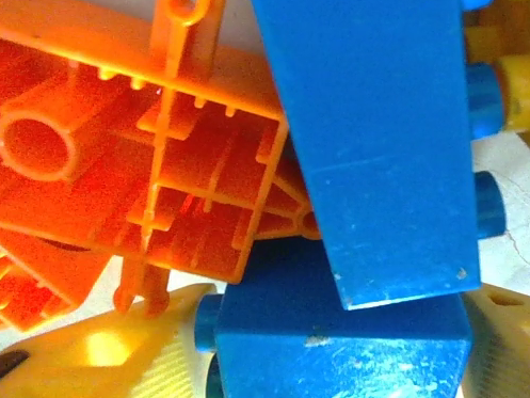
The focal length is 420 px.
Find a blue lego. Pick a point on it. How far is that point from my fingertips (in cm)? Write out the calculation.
Where the fingertips would meet: pixel (333, 305), depth ≈ 9.3 cm
Blue lego: pixel (287, 344), depth ≈ 6.1 cm
Ahead = object depth - fingertip depth = 6.1 - 9.3 = -3.2 cm
Right of the fingertips ≈ -0.7 cm
Down from the fingertips ≈ -0.6 cm
Distance = sqrt(ahead^2 + right^2 + down^2) = sqrt((-3.2)^2 + (-0.7)^2 + (-0.6)^2) = 3.3 cm
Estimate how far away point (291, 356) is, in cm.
6.3
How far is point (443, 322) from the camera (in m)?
0.063
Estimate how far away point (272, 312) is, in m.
0.064
